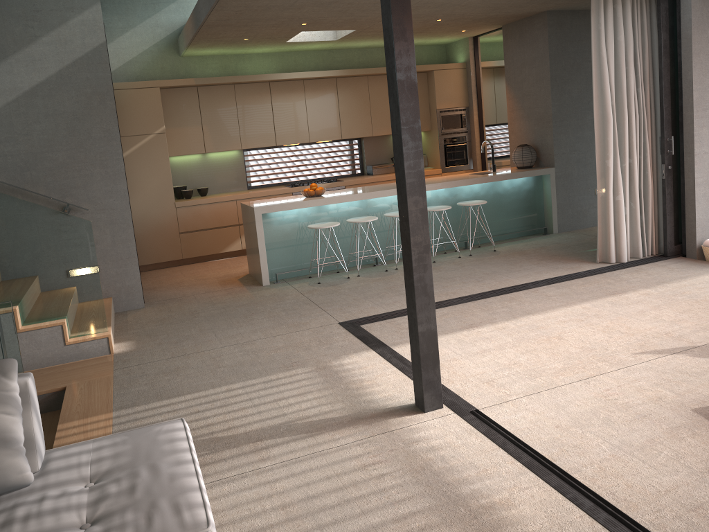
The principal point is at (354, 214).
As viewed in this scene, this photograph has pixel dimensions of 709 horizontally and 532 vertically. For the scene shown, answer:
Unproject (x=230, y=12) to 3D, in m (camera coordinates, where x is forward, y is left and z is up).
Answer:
(6.25, 1.27, 2.06)

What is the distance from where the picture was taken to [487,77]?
10.4 m

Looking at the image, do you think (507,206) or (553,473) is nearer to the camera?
(553,473)

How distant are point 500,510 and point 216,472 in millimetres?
1406

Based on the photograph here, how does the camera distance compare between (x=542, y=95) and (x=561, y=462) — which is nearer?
(x=561, y=462)

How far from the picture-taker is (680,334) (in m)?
4.36

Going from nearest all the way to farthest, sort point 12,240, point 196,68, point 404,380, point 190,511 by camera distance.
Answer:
point 190,511, point 404,380, point 12,240, point 196,68

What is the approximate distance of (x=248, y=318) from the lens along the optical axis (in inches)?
226

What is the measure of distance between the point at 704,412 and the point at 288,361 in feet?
8.78

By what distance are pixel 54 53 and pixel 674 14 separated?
6232mm

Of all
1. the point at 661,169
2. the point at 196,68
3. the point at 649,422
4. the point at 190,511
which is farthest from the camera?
the point at 196,68

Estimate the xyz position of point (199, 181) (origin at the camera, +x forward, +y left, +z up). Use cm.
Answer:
(919, 232, 50)

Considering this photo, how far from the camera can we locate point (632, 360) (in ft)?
13.1

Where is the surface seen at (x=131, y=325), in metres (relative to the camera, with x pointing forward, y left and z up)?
(5.86, 2.14, -1.06)

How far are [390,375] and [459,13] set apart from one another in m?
5.08

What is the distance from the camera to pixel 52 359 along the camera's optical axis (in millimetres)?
4923

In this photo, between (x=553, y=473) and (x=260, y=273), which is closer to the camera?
(x=553, y=473)

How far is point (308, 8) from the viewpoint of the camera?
6.42m

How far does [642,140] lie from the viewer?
6.41 m

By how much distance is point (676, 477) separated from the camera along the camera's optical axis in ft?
8.91

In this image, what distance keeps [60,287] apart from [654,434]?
437 centimetres

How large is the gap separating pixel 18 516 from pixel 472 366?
282 centimetres

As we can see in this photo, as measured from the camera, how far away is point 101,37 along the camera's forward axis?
612cm
